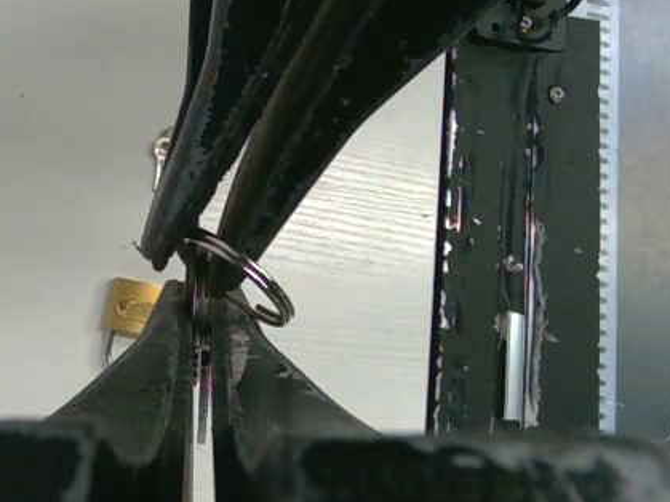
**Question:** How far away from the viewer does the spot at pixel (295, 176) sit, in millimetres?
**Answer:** 94

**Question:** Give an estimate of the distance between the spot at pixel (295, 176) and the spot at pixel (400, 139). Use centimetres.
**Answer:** 39.2

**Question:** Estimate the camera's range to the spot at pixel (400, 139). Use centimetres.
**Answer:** 47.7

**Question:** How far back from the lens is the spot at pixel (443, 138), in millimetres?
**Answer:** 488

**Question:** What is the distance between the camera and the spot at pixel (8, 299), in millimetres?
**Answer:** 387

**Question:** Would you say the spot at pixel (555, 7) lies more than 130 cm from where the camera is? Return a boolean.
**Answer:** false

